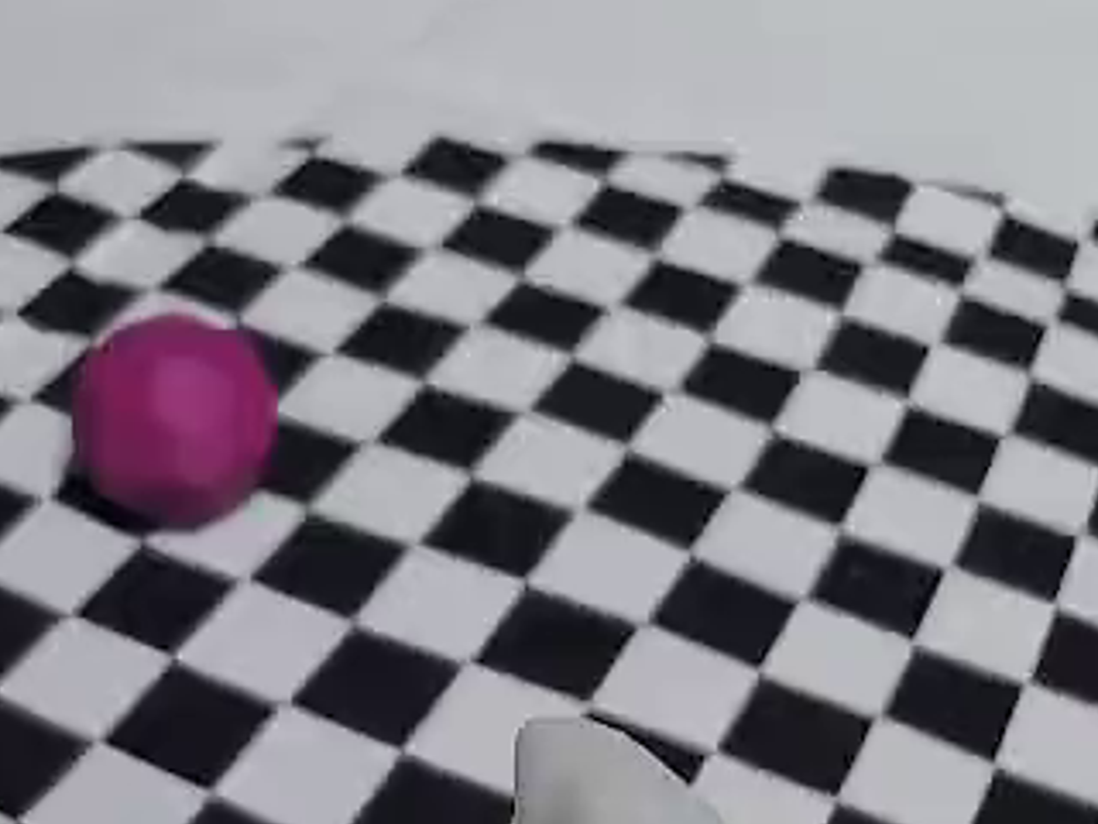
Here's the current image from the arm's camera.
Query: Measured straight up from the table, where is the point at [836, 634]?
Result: 0 mm
